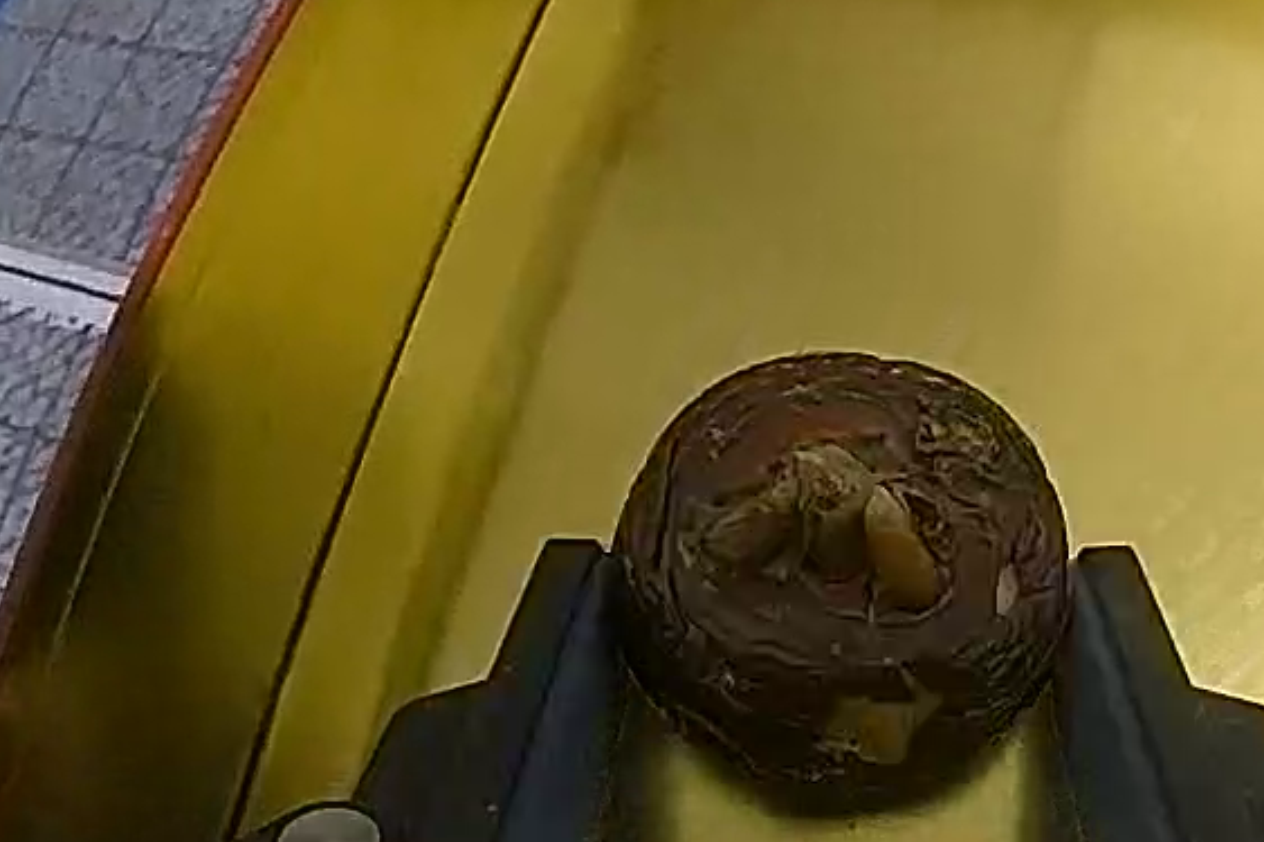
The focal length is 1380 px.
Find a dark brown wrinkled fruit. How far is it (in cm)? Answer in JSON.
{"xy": [845, 528], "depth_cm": 10.8}
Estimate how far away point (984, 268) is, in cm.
15.5
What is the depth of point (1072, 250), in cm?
15.6
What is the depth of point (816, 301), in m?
0.153
